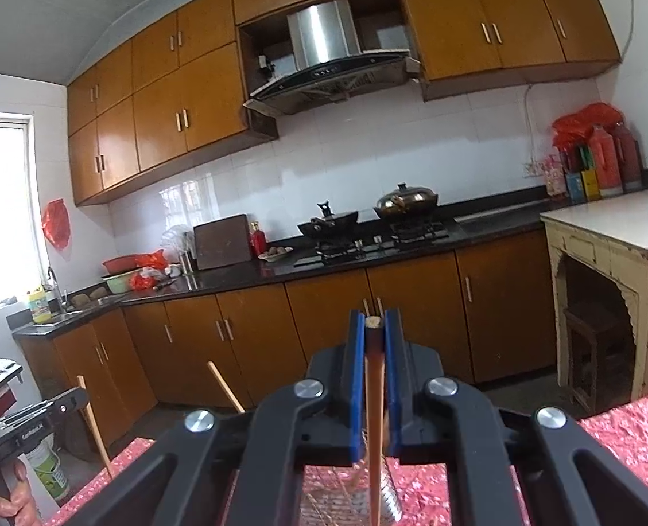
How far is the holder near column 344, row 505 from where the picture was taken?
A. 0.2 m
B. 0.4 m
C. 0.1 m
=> B
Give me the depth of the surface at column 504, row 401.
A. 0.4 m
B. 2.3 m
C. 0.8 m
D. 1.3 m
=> D
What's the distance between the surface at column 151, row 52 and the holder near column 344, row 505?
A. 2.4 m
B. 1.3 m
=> A
